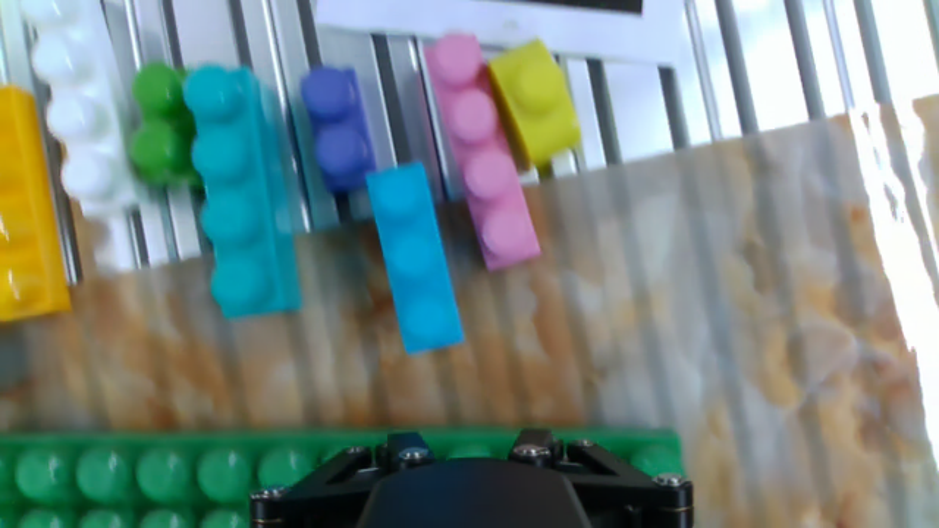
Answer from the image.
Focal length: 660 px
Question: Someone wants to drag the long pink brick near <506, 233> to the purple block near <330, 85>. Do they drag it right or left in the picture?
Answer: left

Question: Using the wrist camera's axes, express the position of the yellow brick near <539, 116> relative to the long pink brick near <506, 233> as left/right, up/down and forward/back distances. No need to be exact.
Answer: right 17 mm / up 61 mm / back 1 mm

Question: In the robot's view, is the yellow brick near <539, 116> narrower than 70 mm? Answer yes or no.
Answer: yes

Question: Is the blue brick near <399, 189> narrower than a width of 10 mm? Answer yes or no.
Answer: no

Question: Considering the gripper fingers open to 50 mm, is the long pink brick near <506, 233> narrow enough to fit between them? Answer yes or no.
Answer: yes

